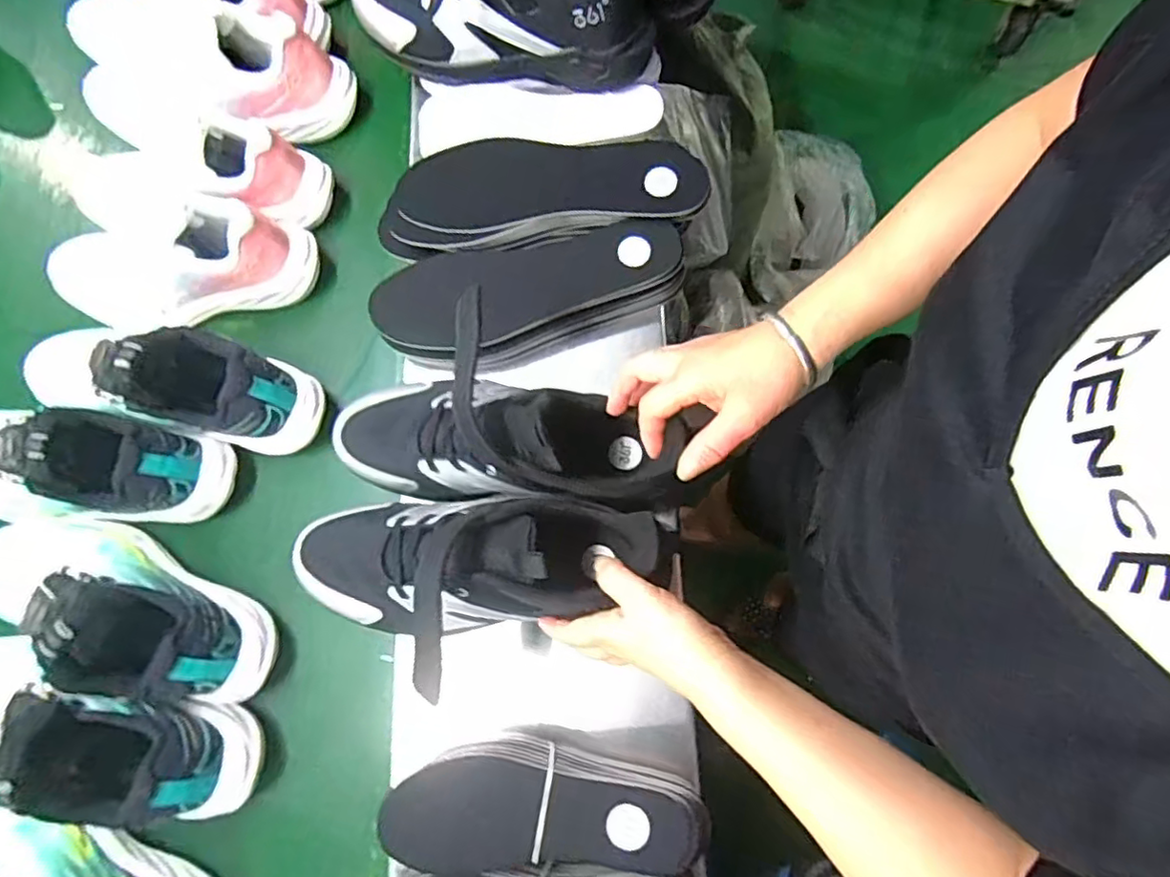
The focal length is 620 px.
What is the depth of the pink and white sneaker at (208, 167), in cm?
58.1
